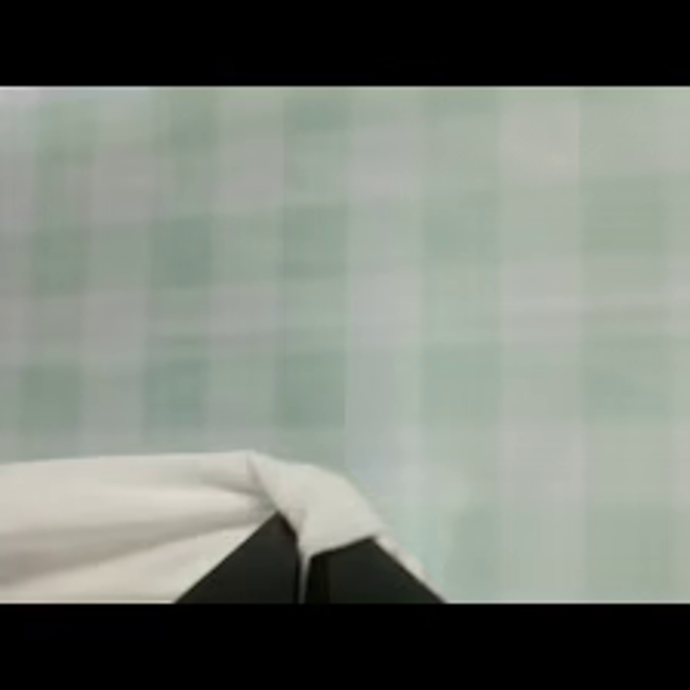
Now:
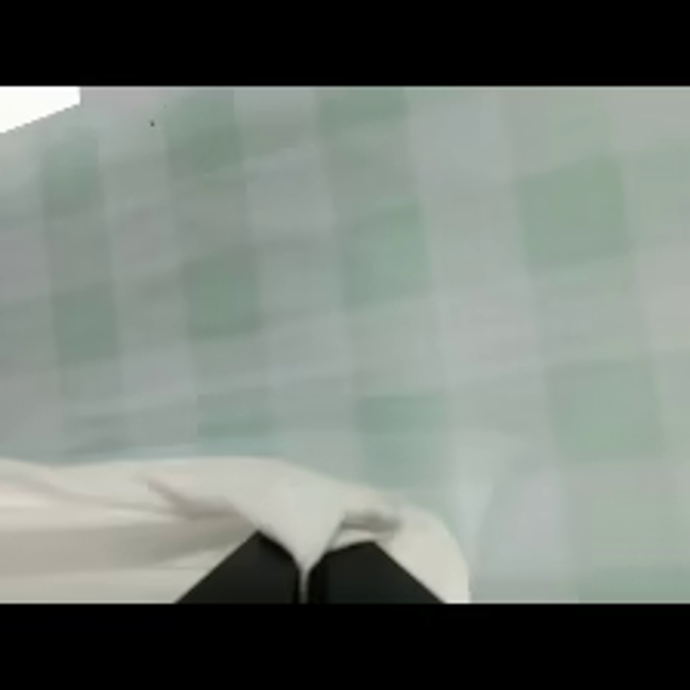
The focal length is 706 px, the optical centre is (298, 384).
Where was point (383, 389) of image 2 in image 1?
[428, 345]
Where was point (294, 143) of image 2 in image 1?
[374, 137]
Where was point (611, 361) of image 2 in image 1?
[615, 340]
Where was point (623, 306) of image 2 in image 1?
[629, 299]
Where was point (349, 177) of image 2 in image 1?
[418, 171]
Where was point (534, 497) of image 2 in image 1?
[544, 441]
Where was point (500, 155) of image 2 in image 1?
[544, 171]
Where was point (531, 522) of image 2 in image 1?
[540, 460]
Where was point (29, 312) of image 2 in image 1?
[109, 247]
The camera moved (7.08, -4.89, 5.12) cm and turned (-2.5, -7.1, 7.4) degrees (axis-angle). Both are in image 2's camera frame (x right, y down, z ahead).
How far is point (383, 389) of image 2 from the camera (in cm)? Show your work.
Match in image 1: (428, 345)
Lens distortion: small
Corrected for the turn = (428, 345) rotated by (2.5, 7.1, -7.4) degrees = (513, 290)
Disparity in x = 513 - 383 = 130 px
Pixels from centre = 513 - 298 = 215 px
Depth = (focal length * move right - pixels from centre * move ahead) / disparity = (706 * 7.08 - 215 * 5.12) / 130 = (4998.48 - 1100.8) / 130 = 3897.68 / 130 = 30.0 cm
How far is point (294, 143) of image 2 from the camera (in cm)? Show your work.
Match in image 1: (374, 137)
Lens distortion: small
Corrected for the turn = (374, 137) rotated by (2.5, 7.1, -7.4) degrees = (430, 83)
Disparity in x = 430 - 294 = 136 px
Pixels from centre = 430 - 298 = 132 px
Depth = (focal length * move right - pixels from centre * move ahead) / disparity = (706 * 7.08 - 132 * 5.12) / 136 = (4998.48 - 675.84) / 136 = 4322.64 / 136 = 31.8 cm
